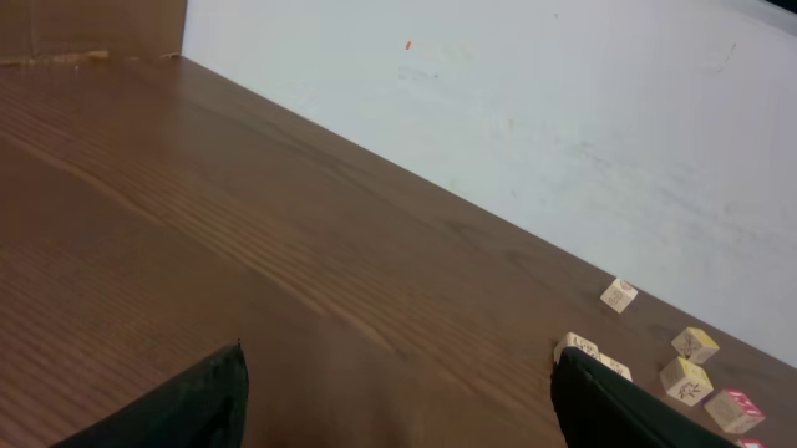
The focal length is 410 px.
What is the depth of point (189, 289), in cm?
30.2
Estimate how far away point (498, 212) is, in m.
0.615
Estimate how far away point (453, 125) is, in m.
0.583
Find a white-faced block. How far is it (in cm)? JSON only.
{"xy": [685, 378], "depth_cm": 40.5}
